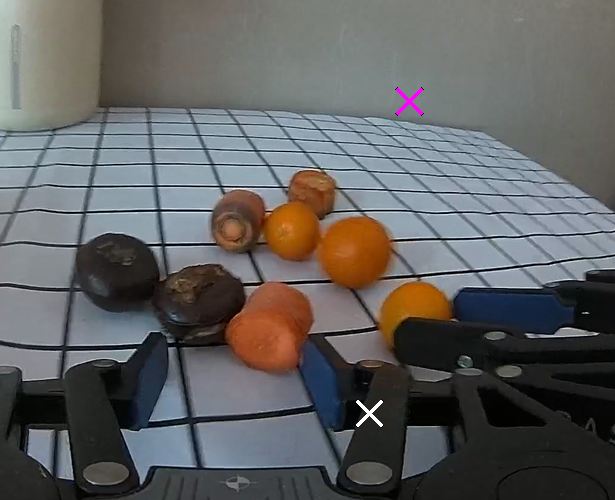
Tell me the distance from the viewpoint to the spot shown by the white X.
8.3 cm.
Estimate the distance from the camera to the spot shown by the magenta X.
61.3 cm.
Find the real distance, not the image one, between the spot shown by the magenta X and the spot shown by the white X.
59.9 cm.
